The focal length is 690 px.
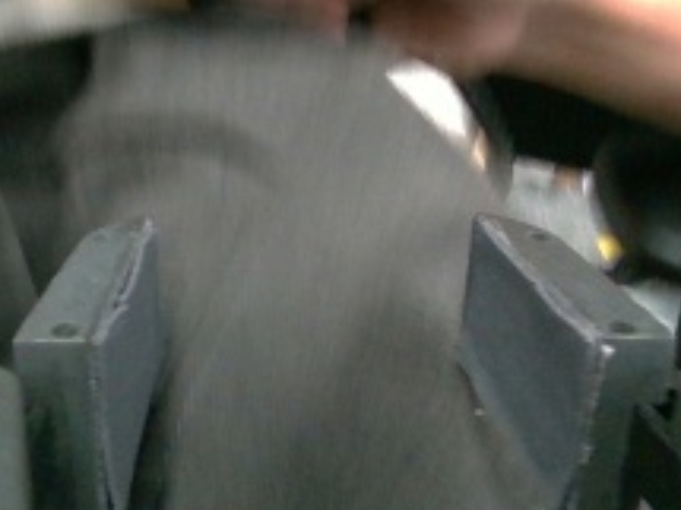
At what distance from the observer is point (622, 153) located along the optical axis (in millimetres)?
276

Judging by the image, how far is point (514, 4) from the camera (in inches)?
7.80

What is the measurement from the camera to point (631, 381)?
7.8 centimetres

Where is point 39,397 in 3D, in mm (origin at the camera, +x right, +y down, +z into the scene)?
(-31, 15, 67)

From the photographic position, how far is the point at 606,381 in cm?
7.8

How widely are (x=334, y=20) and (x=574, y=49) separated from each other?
0.073 meters

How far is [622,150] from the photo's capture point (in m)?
0.279

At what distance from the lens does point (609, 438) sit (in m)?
0.080

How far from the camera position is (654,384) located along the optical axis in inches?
3.10

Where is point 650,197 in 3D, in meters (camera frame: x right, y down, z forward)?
(0.108, -0.020, 0.257)

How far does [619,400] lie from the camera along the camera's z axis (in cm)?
7.9

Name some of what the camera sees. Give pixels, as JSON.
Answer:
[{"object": "dark cloth", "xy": [289, 163]}]
